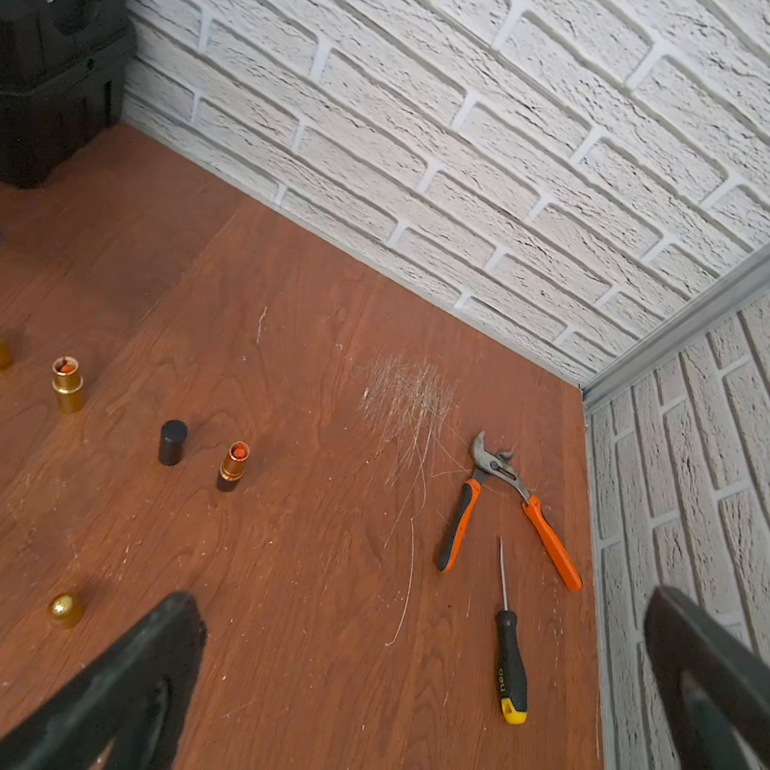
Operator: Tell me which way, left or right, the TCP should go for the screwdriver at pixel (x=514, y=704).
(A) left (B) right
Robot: (B)
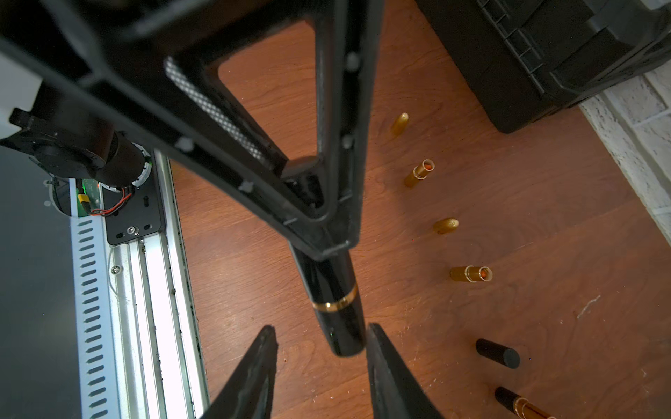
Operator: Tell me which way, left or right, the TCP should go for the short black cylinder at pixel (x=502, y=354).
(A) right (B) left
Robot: (A)
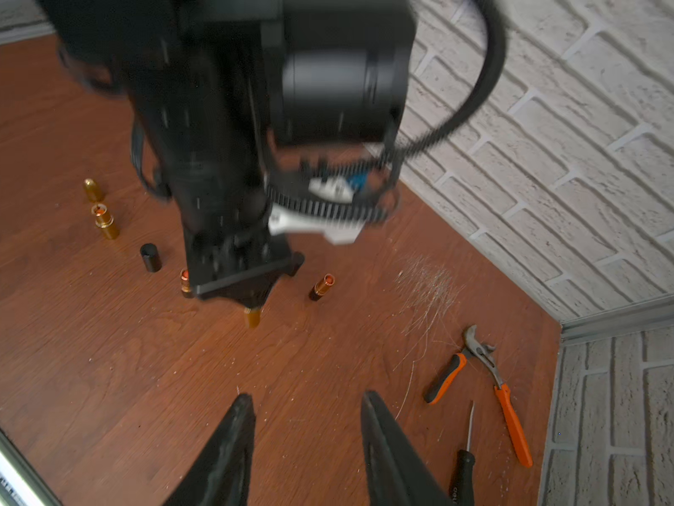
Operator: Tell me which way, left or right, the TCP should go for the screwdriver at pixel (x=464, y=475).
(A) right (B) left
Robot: (A)
